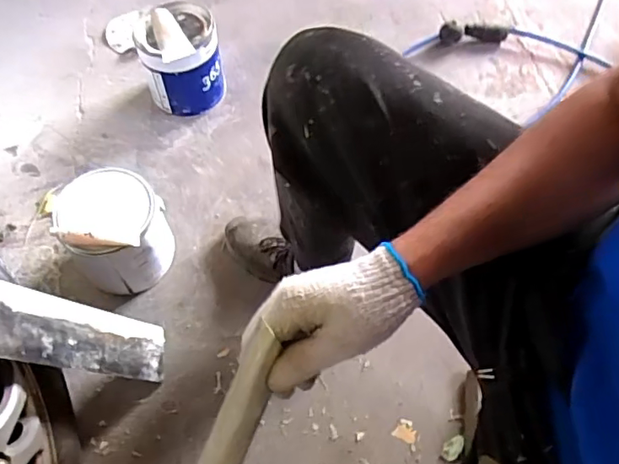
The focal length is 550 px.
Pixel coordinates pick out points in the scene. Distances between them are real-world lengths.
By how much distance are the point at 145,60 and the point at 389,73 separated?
2.282 feet

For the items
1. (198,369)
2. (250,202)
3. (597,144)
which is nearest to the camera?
(597,144)

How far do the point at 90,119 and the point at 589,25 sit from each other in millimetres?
1095

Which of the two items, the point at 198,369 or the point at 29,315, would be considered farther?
the point at 198,369

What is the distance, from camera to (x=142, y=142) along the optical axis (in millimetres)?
1095

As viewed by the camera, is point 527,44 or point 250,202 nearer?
point 250,202

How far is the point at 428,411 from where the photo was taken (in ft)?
2.663

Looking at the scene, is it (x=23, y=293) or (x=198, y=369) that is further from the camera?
(x=198, y=369)

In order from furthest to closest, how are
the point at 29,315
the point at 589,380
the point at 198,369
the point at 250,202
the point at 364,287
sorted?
the point at 250,202 → the point at 198,369 → the point at 29,315 → the point at 364,287 → the point at 589,380

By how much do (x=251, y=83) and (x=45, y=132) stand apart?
43.6 centimetres

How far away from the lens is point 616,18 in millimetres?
1281

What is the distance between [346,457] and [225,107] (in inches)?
28.29

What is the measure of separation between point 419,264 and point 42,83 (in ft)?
3.545

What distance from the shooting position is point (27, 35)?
1308mm

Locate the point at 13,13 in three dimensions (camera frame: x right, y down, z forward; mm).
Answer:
(-704, -516, 1306)

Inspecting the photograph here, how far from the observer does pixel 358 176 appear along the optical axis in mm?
485

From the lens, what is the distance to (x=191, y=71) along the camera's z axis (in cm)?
103.9

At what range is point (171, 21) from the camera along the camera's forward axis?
1.035 metres

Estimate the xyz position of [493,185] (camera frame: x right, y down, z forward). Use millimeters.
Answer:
(133, -33, 412)

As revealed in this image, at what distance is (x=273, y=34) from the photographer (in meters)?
1.265

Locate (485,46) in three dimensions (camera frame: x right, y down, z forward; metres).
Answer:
(0.371, -0.391, 1.221)

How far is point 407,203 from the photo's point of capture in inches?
18.92

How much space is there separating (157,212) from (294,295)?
1.792 feet
